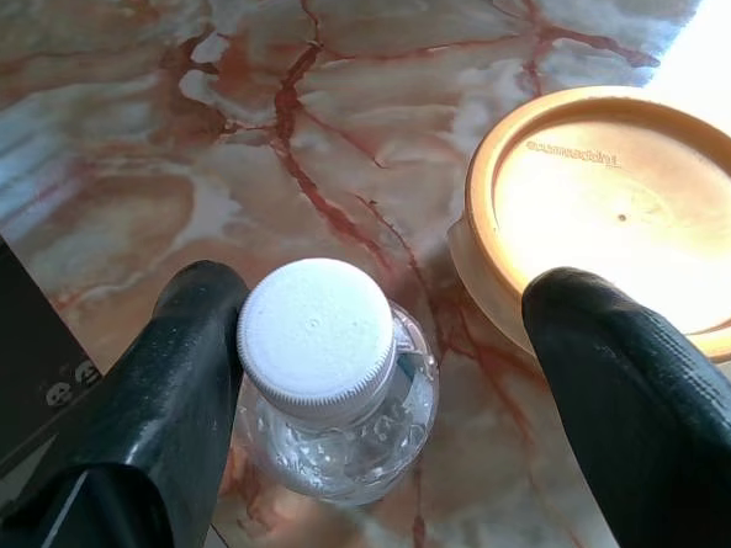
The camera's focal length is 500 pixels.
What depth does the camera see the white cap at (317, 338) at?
The camera is 8.6 cm from the white cap at (317, 338).
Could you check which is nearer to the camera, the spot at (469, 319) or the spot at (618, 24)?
Should be the spot at (469, 319).
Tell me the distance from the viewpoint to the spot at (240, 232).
About 26.4 cm.
